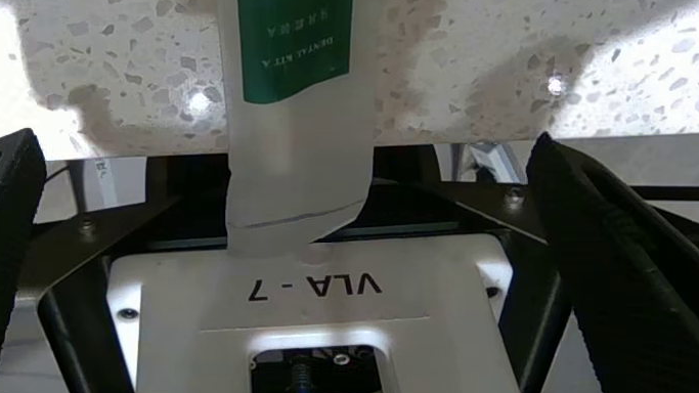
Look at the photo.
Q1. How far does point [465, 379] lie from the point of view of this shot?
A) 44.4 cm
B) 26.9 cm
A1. B

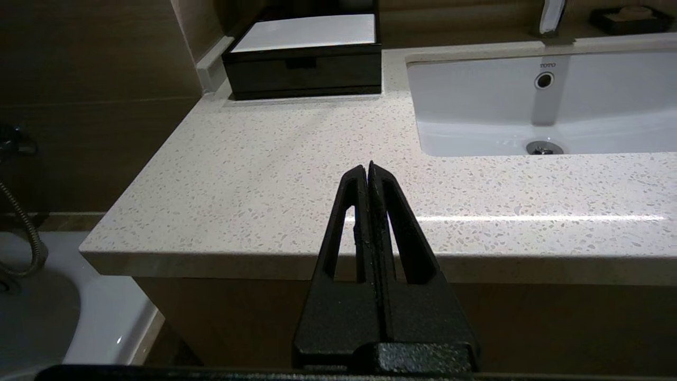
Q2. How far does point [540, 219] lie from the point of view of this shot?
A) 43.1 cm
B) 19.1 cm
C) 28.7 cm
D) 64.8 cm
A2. C

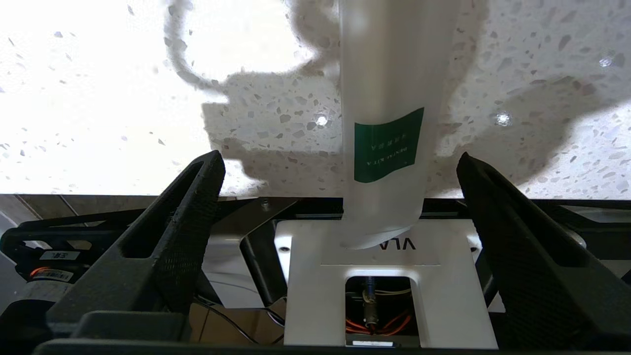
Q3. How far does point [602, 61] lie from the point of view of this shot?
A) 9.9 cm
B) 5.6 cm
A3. A

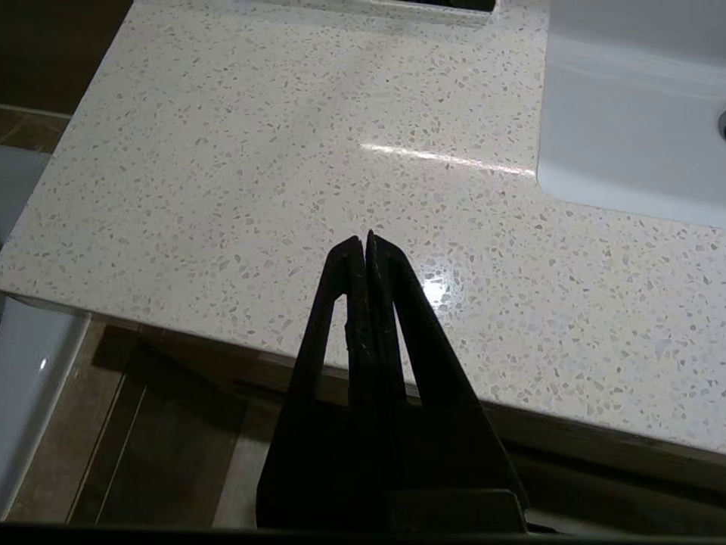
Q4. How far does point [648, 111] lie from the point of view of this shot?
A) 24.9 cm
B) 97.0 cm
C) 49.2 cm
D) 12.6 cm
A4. C

